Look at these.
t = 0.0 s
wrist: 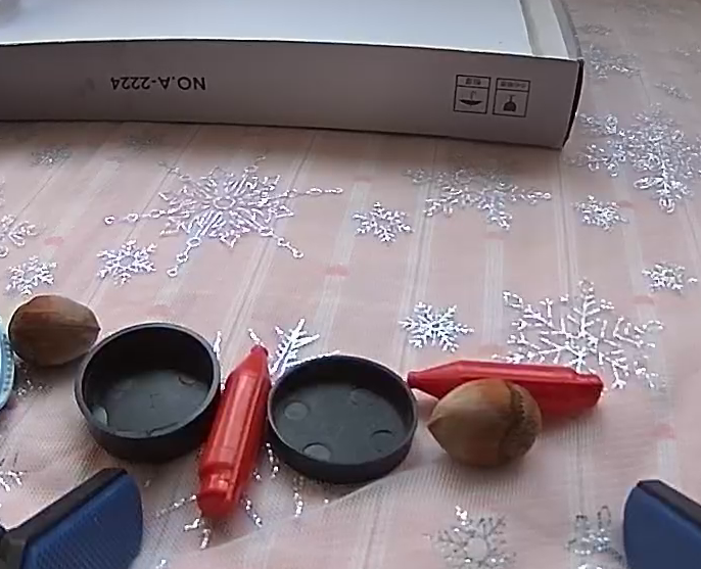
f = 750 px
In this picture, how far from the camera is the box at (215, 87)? 27.1 centimetres
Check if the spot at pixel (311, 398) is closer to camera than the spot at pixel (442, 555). nope
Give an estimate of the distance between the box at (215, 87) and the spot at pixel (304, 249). 8.6 centimetres
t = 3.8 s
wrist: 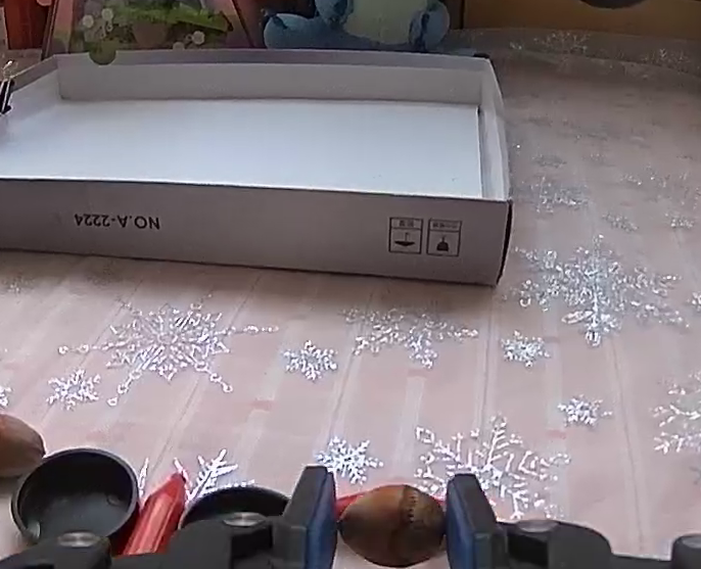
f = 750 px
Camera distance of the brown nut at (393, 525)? 13.9 centimetres
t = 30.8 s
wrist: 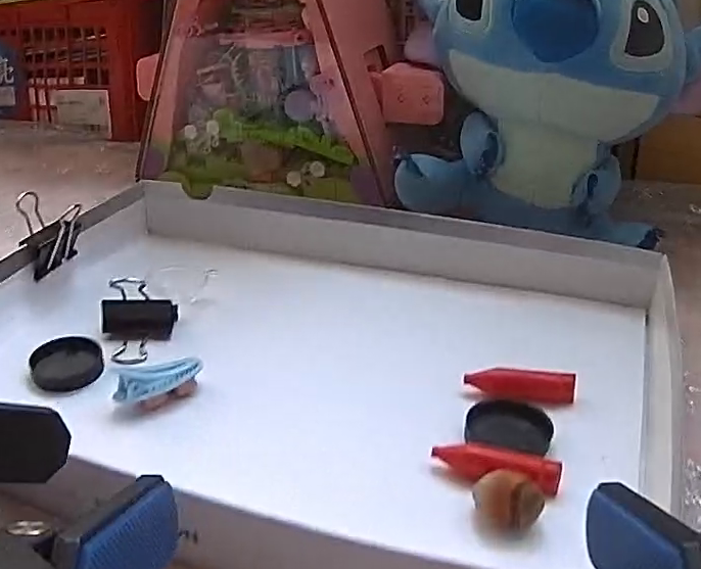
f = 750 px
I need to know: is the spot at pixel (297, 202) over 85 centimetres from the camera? nope
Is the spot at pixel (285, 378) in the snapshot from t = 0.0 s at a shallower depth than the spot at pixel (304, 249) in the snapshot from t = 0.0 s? yep
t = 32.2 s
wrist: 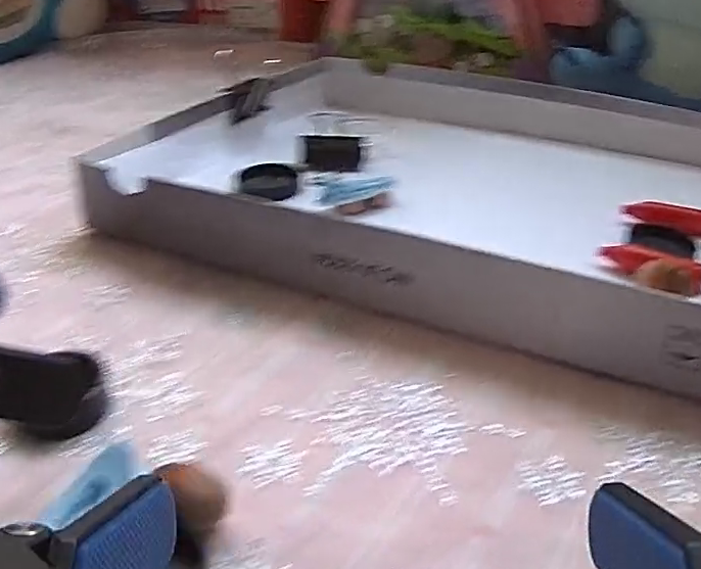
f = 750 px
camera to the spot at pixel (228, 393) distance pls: 23.8 centimetres
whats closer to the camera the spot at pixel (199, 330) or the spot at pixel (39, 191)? the spot at pixel (199, 330)
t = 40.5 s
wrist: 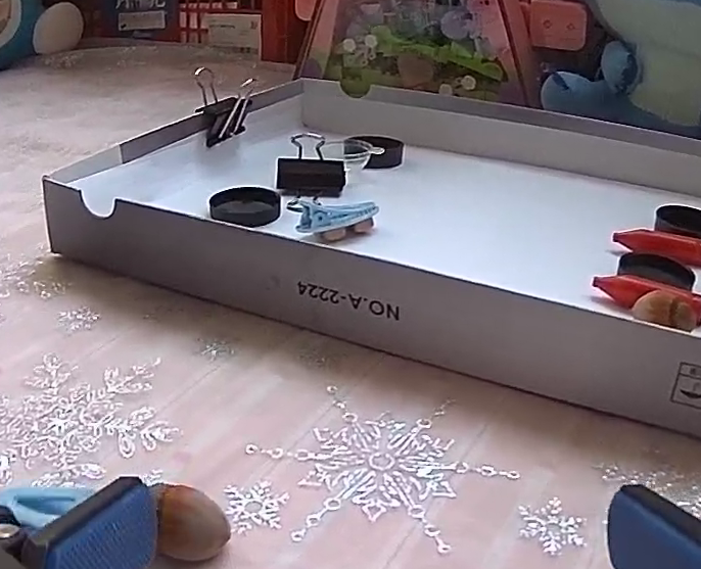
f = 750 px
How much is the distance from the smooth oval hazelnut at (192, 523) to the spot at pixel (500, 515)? 8.0 centimetres
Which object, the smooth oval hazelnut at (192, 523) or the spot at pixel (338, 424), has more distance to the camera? the spot at pixel (338, 424)
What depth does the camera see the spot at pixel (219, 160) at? 41.6 centimetres
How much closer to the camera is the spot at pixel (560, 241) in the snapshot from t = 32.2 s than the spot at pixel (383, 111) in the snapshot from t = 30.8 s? 15.2 centimetres
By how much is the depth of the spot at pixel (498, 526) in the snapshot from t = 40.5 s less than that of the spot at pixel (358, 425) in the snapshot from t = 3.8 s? 3.6 centimetres
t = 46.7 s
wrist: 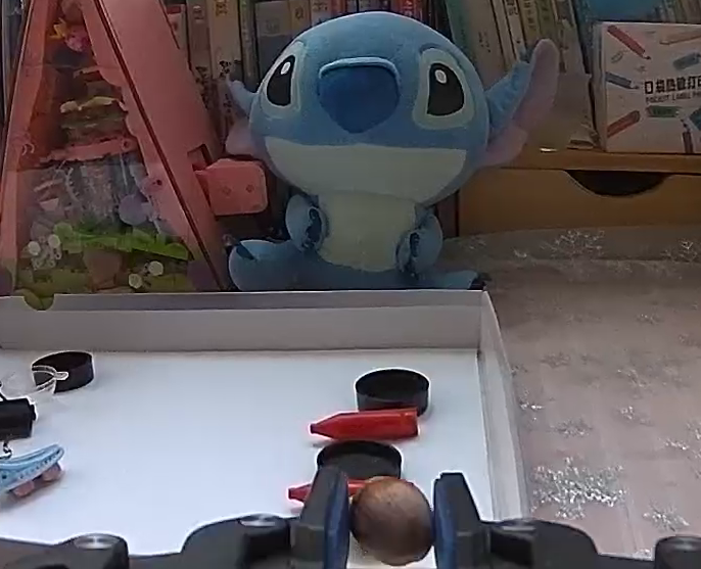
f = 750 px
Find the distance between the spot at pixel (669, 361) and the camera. 38.5 centimetres
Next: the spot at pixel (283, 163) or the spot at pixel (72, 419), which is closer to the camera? the spot at pixel (72, 419)
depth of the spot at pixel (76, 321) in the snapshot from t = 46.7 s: 43.5 centimetres
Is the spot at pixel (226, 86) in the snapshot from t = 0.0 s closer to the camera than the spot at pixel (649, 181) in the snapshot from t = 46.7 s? yep
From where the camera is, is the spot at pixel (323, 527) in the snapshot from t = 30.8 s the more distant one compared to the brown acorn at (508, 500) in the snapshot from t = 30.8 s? nope
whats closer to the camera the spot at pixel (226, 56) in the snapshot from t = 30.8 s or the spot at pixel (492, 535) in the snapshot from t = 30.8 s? the spot at pixel (492, 535) in the snapshot from t = 30.8 s
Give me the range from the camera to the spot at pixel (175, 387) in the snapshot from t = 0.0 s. 17.6 centimetres
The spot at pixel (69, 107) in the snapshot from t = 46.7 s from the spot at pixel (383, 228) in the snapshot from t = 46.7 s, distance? 23.0 centimetres
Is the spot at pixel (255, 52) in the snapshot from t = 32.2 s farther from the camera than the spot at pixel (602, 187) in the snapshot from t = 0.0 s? yep
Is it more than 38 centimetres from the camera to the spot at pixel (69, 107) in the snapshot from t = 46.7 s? yep
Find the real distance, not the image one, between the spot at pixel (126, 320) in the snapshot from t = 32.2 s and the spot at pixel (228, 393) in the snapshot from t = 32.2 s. 6.3 centimetres
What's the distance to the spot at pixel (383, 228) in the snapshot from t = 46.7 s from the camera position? 46.0 centimetres
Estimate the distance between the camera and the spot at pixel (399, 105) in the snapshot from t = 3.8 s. 47.7 centimetres
